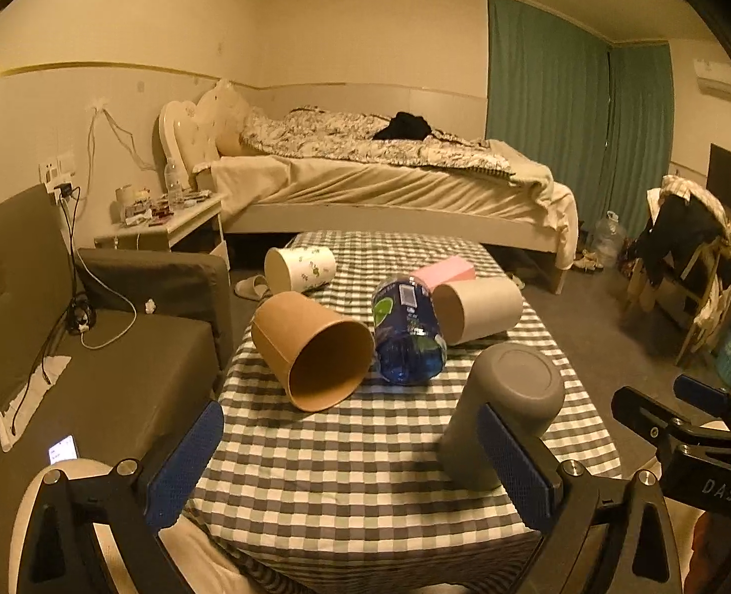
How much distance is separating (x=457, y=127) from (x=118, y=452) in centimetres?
305.7

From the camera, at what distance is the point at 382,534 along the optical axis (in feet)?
0.538

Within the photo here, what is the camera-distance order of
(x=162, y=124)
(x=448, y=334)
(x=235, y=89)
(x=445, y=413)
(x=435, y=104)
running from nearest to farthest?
(x=445, y=413), (x=448, y=334), (x=162, y=124), (x=235, y=89), (x=435, y=104)

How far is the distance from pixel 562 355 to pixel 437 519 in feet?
0.891

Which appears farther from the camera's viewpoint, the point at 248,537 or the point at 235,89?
the point at 235,89

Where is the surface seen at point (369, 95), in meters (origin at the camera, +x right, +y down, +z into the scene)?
(0.054, -1.793, 2.327)

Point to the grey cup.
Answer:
(504, 413)

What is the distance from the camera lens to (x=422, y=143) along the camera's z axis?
1487 mm

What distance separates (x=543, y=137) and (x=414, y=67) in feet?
4.688

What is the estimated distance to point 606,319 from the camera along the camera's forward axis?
1.358 m

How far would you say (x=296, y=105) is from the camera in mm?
2370

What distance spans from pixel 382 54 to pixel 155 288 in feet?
8.755

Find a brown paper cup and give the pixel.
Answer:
[313, 353]

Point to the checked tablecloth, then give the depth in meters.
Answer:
[360, 473], 0.207 meters

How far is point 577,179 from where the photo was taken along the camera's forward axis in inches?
101.77

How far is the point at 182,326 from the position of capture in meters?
0.662

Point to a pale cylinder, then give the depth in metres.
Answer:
(476,310), 0.313 metres

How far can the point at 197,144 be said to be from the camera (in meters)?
1.286

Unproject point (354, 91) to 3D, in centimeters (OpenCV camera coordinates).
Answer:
(-6.8, -183.2, 231.0)

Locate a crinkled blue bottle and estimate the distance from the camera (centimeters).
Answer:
(408, 330), 26.4 centimeters

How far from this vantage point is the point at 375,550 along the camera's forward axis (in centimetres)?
15.4

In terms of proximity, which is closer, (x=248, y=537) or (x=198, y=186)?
(x=248, y=537)
